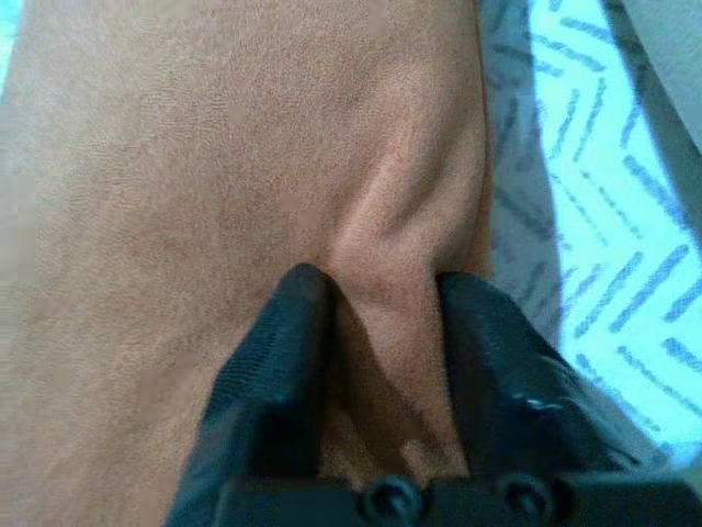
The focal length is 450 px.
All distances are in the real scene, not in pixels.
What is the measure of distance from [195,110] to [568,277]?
98 mm

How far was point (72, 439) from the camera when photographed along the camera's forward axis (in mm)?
107

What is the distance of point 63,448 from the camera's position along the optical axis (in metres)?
0.107

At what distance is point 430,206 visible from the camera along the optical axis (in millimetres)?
95

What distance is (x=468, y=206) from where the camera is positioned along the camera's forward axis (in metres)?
0.098

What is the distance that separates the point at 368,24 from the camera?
0.332ft

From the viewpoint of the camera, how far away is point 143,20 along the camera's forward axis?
0.380 feet

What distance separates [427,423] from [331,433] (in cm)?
2.0

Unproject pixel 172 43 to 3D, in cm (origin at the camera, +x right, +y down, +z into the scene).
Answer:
(-4.5, -5.5, 11.1)

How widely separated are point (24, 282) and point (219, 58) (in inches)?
3.10

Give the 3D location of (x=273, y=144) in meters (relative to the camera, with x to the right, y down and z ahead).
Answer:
(-0.018, -0.027, 0.104)

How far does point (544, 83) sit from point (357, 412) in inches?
3.79

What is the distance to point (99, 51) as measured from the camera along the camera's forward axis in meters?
0.123

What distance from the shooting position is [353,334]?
94mm

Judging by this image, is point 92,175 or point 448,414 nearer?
point 448,414

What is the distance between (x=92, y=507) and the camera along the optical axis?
10.0 cm

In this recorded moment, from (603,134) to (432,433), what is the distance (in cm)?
8.5

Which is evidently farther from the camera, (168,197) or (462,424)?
(168,197)

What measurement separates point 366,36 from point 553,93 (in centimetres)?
5.3

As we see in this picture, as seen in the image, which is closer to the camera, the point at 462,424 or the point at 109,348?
the point at 462,424

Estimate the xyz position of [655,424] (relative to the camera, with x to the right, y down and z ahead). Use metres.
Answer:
(0.064, 0.035, 0.093)
